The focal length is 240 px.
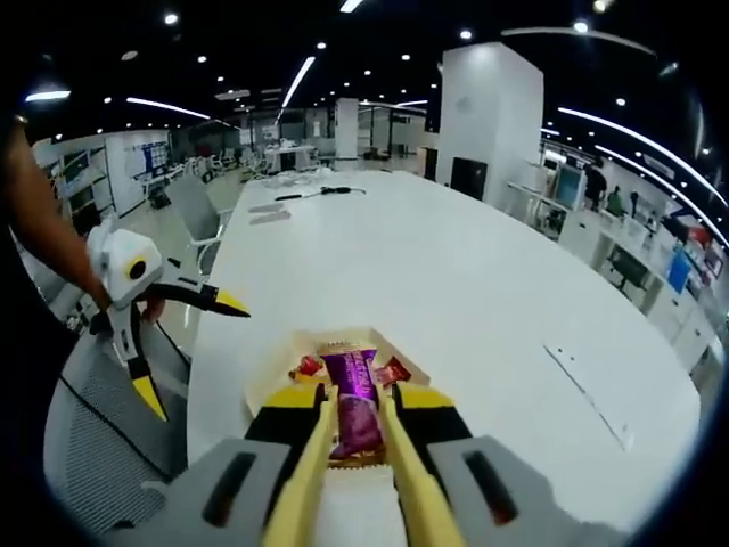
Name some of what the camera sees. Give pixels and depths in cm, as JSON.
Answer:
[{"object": "long white table", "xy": [478, 296], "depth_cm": 45.1}, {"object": "purple candy", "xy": [350, 370], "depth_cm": 14.0}, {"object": "tray", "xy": [268, 370], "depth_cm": 27.4}]

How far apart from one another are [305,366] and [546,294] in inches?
22.05

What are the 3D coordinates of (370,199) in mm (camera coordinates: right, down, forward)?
(47, -341, 983)

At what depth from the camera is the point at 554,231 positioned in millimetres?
2628

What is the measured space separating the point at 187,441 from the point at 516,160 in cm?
340.2

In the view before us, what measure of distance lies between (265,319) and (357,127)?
6.46 metres

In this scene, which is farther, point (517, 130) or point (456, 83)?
point (456, 83)

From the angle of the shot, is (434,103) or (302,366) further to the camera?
(434,103)

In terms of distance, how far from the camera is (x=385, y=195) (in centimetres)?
105.5

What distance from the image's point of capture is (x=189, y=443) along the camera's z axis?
18.7cm

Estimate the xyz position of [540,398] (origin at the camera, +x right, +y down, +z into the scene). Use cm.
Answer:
(27.0, 17.7, 25.0)

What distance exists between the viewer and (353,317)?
15.74 inches

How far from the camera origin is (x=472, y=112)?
216.7 centimetres

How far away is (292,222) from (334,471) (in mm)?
703

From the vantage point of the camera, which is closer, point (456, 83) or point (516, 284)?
point (516, 284)

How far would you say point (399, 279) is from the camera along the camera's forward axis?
49.6 cm

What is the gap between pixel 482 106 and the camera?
6.567ft

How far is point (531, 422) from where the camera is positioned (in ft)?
0.73
